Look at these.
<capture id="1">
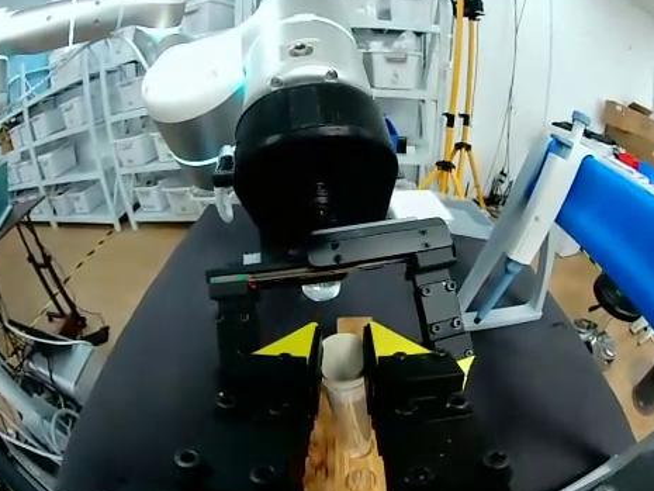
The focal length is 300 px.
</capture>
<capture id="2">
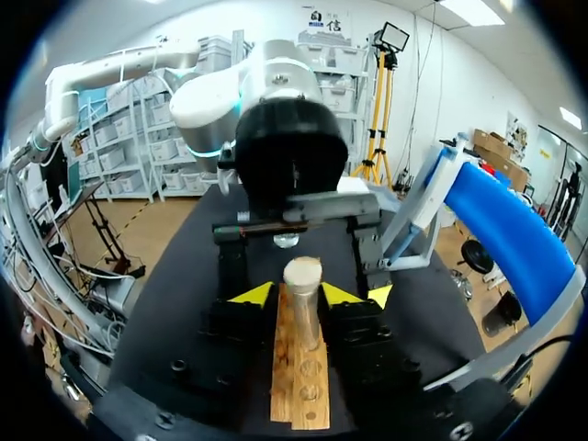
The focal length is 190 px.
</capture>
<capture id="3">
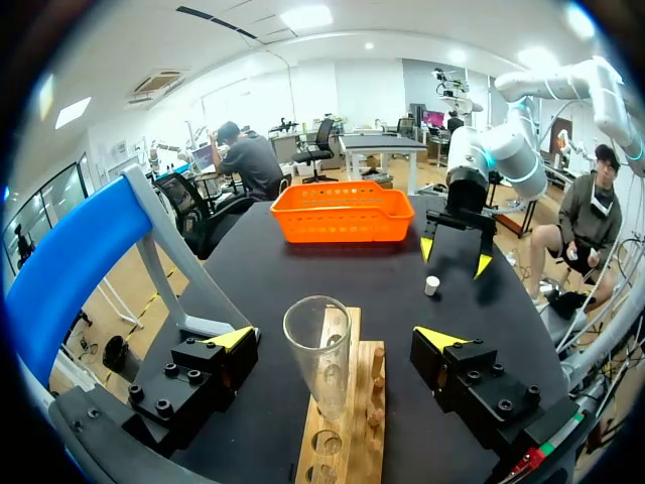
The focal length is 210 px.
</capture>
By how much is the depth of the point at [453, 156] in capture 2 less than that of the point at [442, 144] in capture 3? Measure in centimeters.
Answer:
357.9 centimetres
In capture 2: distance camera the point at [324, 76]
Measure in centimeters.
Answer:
156.3 centimetres
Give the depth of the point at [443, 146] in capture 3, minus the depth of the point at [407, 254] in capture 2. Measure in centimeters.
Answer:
338.7 centimetres
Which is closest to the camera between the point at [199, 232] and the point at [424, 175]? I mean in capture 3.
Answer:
the point at [199, 232]
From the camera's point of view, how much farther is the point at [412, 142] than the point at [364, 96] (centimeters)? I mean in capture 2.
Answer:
50.1 centimetres
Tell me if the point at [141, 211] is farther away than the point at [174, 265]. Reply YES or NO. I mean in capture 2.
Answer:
YES
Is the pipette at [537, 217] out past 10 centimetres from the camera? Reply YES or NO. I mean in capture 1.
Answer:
YES
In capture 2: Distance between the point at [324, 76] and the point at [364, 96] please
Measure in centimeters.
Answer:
44.6 centimetres
